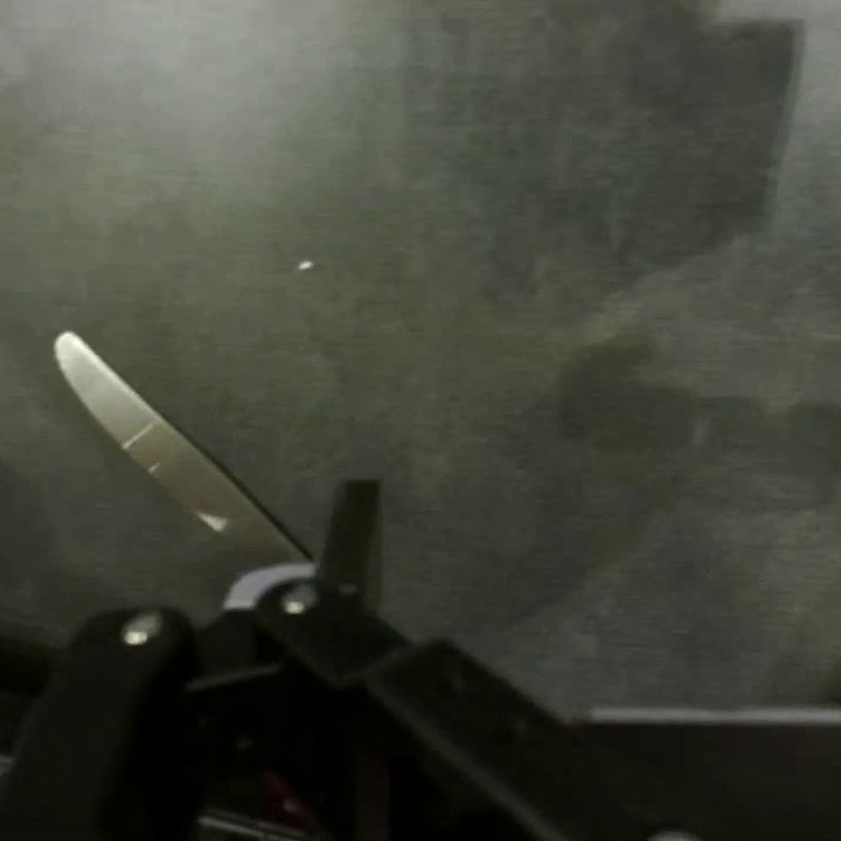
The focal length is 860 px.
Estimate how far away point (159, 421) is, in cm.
24.5
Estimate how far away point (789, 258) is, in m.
0.20
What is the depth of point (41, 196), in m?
0.22
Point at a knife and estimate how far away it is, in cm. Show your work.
Pixel: (157, 445)
Edge pixels: (55, 353), (285, 561)
Span in the image = √((285 − 55)² + (561 − 353)²) = 310 px
True span ≈ 8.9 cm
Depth = focal length × true span ÷ span in the image = 860 × 8.9 ÷ 310 = 24.7 cm
